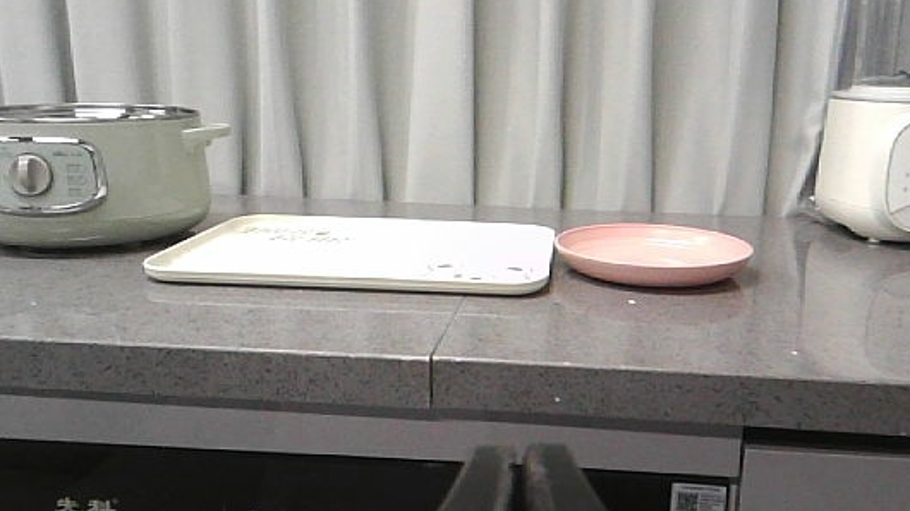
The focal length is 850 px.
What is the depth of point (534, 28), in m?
1.171
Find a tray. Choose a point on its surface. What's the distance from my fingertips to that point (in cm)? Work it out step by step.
Where the fingertips would meet: at (519, 510), depth ≈ 12.0 cm
Tray: at (256, 249), depth ≈ 90.7 cm
Forward = object depth − fingertip depth = 90.7 − 12.0 = 78.7 cm
Right of the fingertips ≈ -27.9 cm
Down from the fingertips ≈ -8.2 cm
Straight-line distance = √(forward² + right² + down²) = √(78.7² + (-27.9)² + (-8.2)²) = 83.9 cm
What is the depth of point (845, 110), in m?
1.040
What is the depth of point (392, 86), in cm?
121.5
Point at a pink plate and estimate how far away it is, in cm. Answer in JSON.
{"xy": [649, 244], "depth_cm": 94.1}
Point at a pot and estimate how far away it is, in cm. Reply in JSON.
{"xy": [78, 175], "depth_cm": 83.6}
